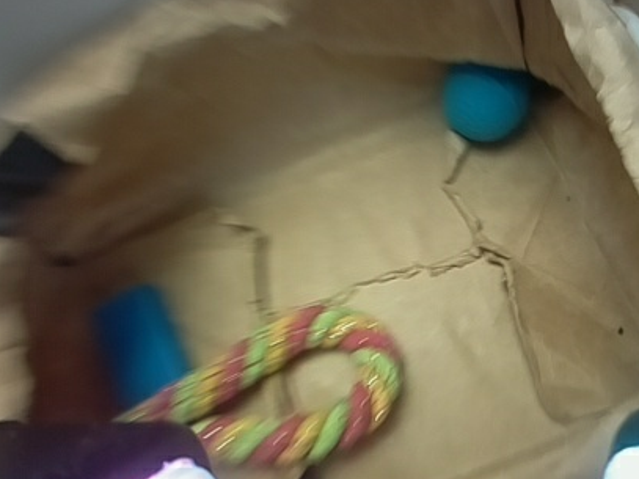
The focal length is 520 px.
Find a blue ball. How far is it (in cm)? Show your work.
Position in the image: (485, 102)
Edge pixels: (442, 98), (529, 112)
Span in the image = sqrt((529 - 442)^2 + (112 - 98)^2) = 88 px
Physical span ≈ 4.0 cm
Distance = focal length * physical span / span in the image = 520 * 4.0 / 88 = 23.6 cm
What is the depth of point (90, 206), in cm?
22.9
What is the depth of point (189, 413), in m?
0.202
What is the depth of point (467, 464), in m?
0.215
